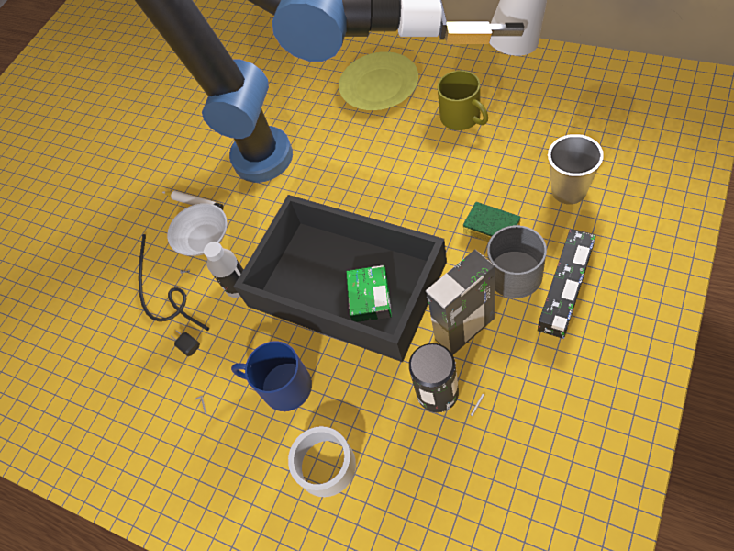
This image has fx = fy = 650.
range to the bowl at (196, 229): 1.248 m.
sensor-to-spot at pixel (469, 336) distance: 1.030 m.
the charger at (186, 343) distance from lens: 1.104 m.
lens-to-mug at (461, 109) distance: 1.219 m.
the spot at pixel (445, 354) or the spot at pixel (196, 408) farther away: The spot at pixel (196, 408).
